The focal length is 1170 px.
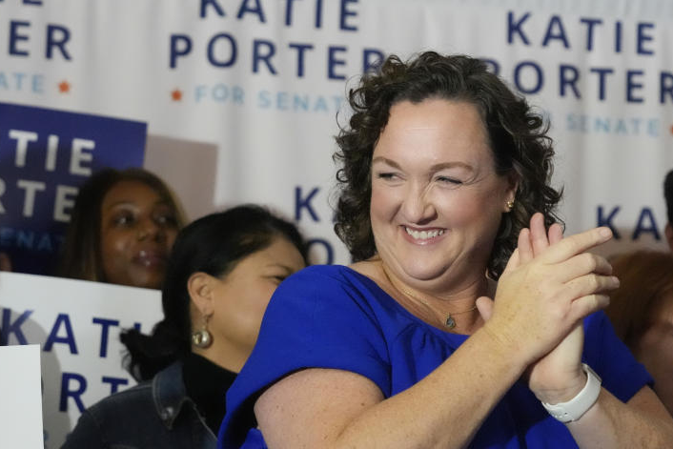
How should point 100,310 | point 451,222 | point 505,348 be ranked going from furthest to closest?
point 100,310 > point 451,222 > point 505,348

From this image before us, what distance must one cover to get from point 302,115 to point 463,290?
75.6 inches

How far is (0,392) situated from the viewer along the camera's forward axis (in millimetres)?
1978

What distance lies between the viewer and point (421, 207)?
1.73 meters

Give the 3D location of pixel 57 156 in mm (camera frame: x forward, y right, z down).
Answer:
(3432, -819, -199)

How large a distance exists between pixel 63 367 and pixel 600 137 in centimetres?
187

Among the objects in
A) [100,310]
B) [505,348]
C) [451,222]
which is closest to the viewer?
[505,348]

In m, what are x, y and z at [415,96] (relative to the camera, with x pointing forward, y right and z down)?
(1.79, 0.12, -0.19)

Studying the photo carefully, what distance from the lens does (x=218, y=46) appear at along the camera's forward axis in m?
3.66

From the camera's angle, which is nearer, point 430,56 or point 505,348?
point 505,348

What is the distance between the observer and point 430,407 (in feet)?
4.67

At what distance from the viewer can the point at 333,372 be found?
4.98 ft

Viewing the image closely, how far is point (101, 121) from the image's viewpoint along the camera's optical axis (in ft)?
11.3

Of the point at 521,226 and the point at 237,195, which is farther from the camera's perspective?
the point at 237,195

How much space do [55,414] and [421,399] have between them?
207cm

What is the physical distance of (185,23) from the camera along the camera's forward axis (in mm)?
3662

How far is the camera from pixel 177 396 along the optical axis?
112 inches

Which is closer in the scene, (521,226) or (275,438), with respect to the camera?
(275,438)

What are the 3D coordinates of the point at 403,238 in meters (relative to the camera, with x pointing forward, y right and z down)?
(1.78, 0.10, 0.02)

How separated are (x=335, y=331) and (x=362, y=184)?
0.43 metres

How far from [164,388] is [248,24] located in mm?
1320

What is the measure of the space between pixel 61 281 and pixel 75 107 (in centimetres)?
60

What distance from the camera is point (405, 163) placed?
174 centimetres
